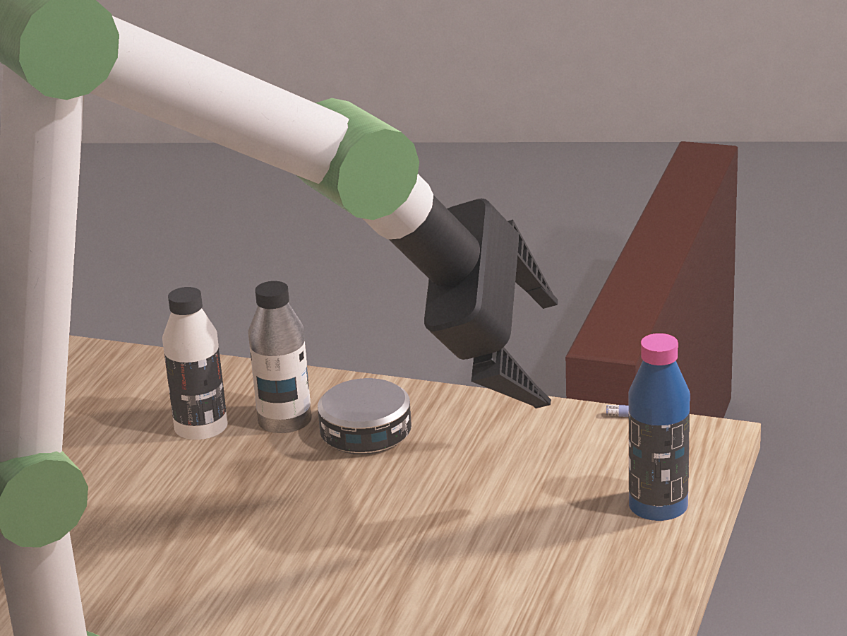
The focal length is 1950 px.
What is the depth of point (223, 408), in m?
1.82
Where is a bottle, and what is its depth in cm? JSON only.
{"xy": [658, 432], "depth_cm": 161.7}
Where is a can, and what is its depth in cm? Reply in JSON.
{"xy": [364, 415], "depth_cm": 176.7}
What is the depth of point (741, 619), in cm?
302.9
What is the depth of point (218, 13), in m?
4.61
